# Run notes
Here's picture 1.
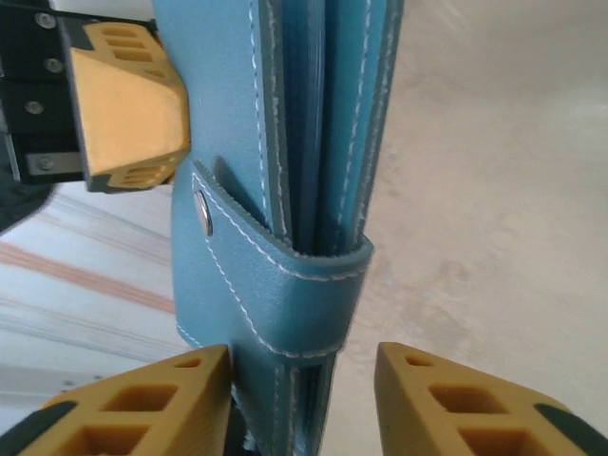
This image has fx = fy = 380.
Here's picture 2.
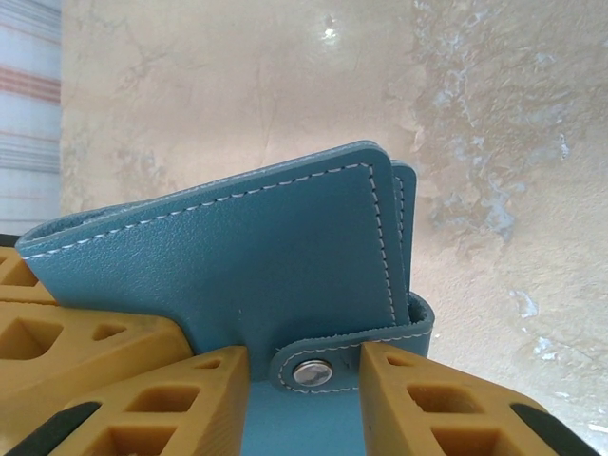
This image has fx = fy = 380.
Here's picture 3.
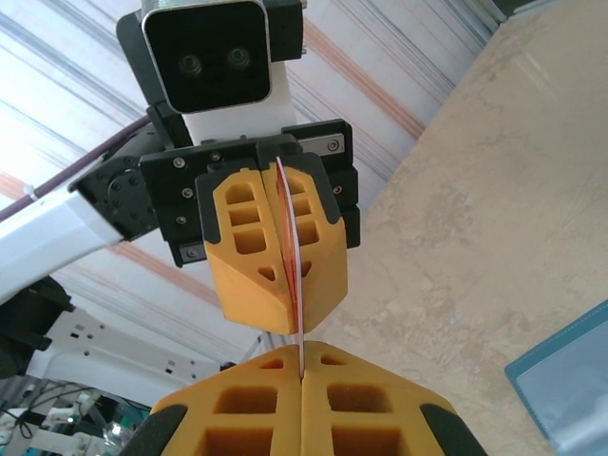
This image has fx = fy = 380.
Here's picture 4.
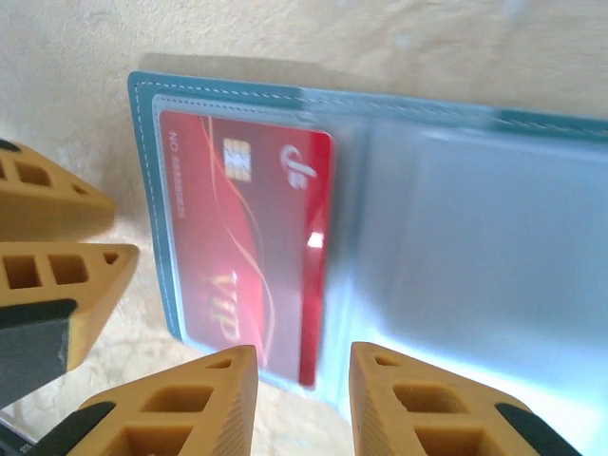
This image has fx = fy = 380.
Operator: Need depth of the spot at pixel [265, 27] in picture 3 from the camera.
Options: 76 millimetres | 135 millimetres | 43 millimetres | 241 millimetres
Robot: 135 millimetres
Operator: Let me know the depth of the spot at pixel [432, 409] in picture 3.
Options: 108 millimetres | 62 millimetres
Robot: 62 millimetres
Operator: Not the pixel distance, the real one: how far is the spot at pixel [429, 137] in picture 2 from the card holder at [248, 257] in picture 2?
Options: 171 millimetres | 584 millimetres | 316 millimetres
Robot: 171 millimetres
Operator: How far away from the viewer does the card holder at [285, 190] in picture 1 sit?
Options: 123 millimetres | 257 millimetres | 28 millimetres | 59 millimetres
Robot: 59 millimetres
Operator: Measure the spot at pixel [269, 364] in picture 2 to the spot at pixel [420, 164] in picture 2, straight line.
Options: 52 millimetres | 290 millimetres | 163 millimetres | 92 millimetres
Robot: 163 millimetres
